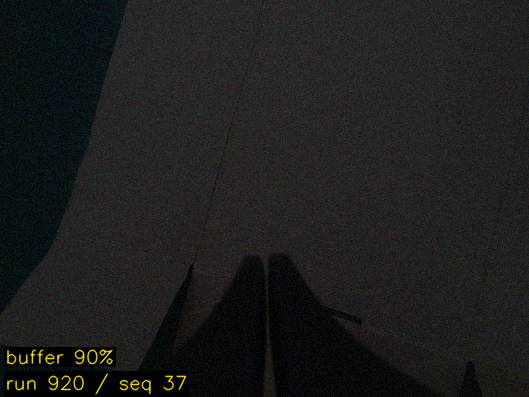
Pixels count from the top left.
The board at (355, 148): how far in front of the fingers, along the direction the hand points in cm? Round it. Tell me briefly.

Along the tool axis, the board at (355, 148) sits beyond the tool tip by 16 cm.

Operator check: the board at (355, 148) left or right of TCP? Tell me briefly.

With the gripper as reference, the board at (355, 148) sits to the right.

